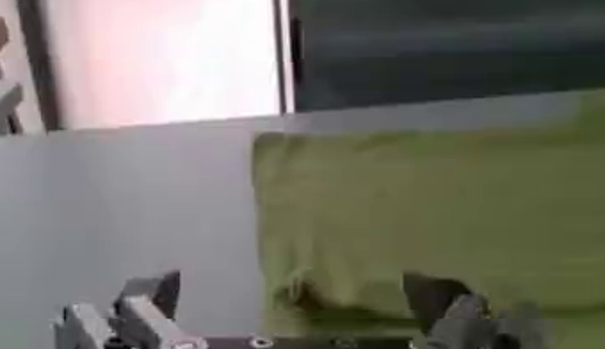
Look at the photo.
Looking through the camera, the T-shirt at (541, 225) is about 1.2 ft away.
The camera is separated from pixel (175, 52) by 5.4 ft.
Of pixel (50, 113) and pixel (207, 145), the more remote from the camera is pixel (50, 113).
